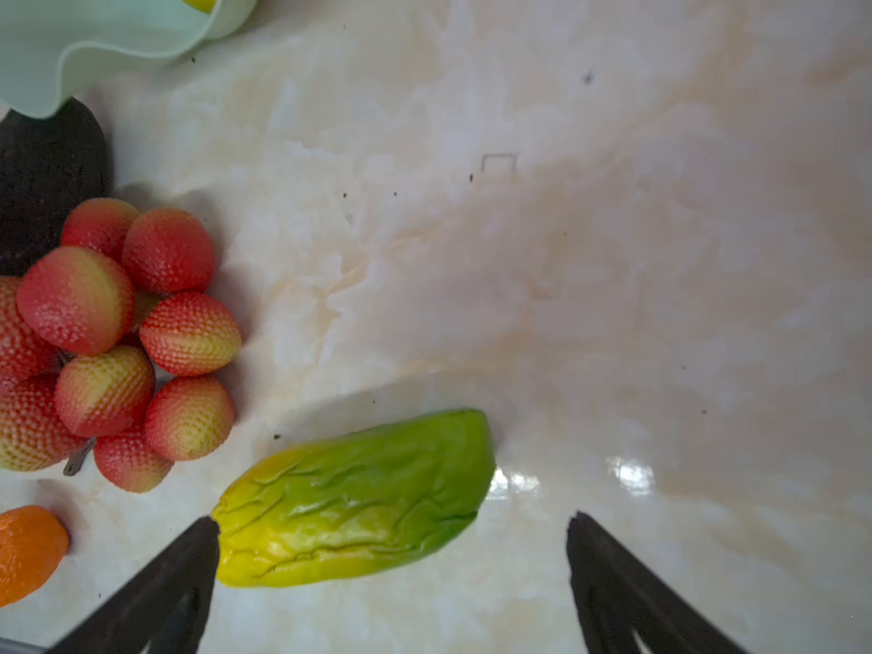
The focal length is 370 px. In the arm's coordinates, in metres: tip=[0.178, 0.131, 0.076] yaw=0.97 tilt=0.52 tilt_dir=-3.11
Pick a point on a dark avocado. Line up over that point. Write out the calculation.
Dark avocado: at (34, 181)
Going straight down, the gripper lands at: (419, 475)
Gap right in the image ≈ -0.179 m
Gap up in the image ≈ 0.110 m
Image right, in the arm's axes = (cos(yaw), sin(yaw)) = (cos(0.97), sin(0.97)) = (0.565, 0.825)
Image up, in the arm's axes = (-sin(yaw), cos(yaw)) = (-0.825, 0.565)
Move = gap right × image right + gap up × image up = -0.179 × (0.565, 0.825) + 0.110 × (-0.825, 0.565) = (-0.192, -0.086) m
Target = tip + move = (0.178, 0.131) + (-0.192, -0.086) = (-0.014, 0.045) m
Distance to move = √((-0.192)² + (-0.086)²) = 0.210 m
Lined up to begin with (within 0.02 m)? 0.210 ≥ 0.02, so no
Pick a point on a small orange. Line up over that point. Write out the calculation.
Small orange: at (1, 557)
Going straight down, the gripper lands at: (419, 475)
Gap right in the image ≈ -0.235 m
Gap up in the image ≈ -0.073 m
Image right, in the arm's axes = (cos(yaw), sin(yaw)) = (cos(0.97), sin(0.97)) = (0.565, 0.825)
Image up, in the arm's axes = (-sin(yaw), cos(yaw)) = (-0.825, 0.565)
Move = gap right × image right + gap up × image up = -0.235 × (0.565, 0.825) + (-0.073) × (-0.825, 0.565) = (-0.073, -0.235) m
Target = tip + move = (0.178, 0.131) + (-0.073, -0.235) = (0.105, -0.104) m
Distance to move = √((-0.073)² + (-0.235)²) = 0.246 m
Lined up to begin with (within 0.02 m)? 0.246 ≥ 0.02, so no
